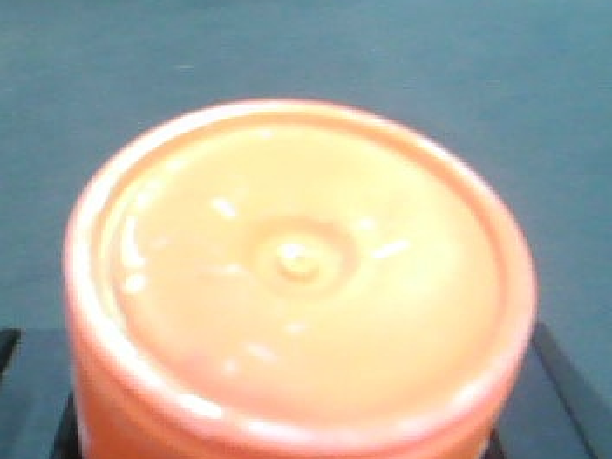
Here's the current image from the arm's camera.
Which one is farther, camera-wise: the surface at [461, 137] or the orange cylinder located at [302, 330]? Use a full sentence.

From the camera's viewpoint, the farther of the surface at [461, 137] and the orange cylinder located at [302, 330] is the surface at [461, 137].

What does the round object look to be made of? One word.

Plastic

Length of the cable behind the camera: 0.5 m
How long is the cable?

0.5 m

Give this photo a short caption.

Close-up of a glossy orange cylinder

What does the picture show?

A shiny, round orange object with a raised rim and a small bump in its center is seen up close against a dark blue-gray surface.

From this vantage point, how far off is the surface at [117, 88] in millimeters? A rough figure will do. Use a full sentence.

The surface at [117, 88] appears at a camera distance of 685 mm.

